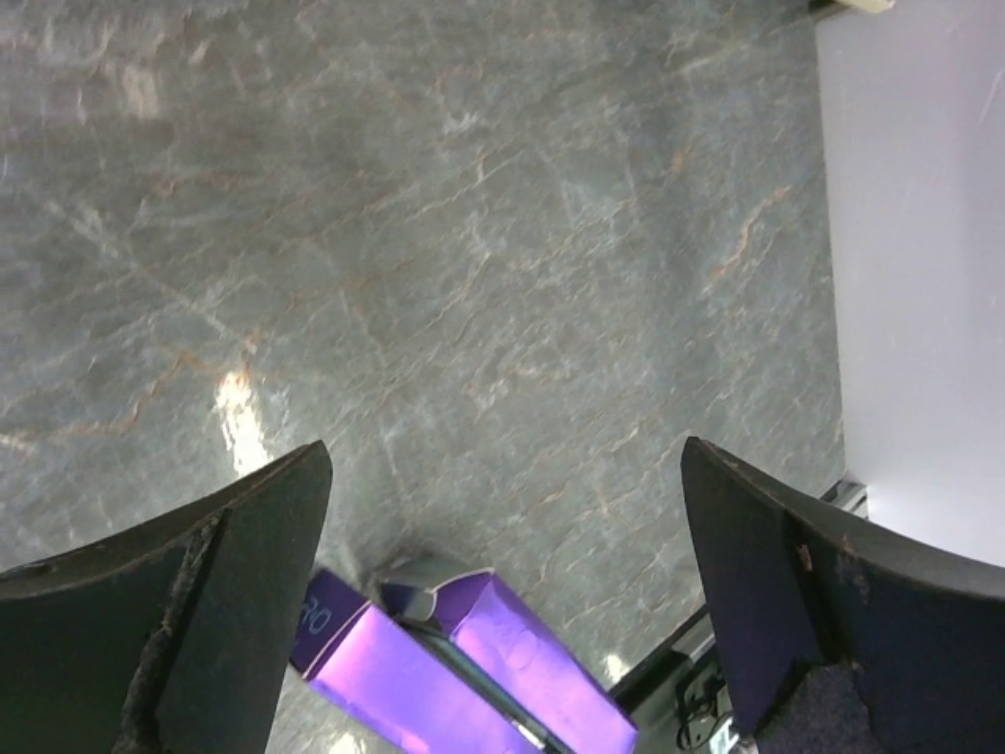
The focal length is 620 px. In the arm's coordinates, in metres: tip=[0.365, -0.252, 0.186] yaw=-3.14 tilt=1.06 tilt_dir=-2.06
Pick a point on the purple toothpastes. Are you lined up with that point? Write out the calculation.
Purple toothpastes: pixel (526, 663)
Where the gripper would land if lowered straight down: (267, 419)
Gap right in the image ≈ 0.122 m
Gap up in the image ≈ -0.135 m
Image right, in the arm's axes = (cos(yaw), sin(yaw)) = (cos(-3.14), sin(-3.14)) = (-1.000, -0.002)
Image up, in the arm's axes = (-sin(yaw), cos(yaw)) = (0.002, -1.000)
Move = gap right × image right + gap up × image up = 0.122 × (-1.000, -0.002) + (-0.135) × (0.002, -1.000) = (-0.122, 0.135) m
Target = tip + move = (0.365, -0.252) + (-0.122, 0.135) = (0.243, -0.117) m
Length of the move = √((-0.122)² + 0.135²) = 0.182 m
Lined up (within 0.02 m)? 0.182 ≥ 0.02, so no
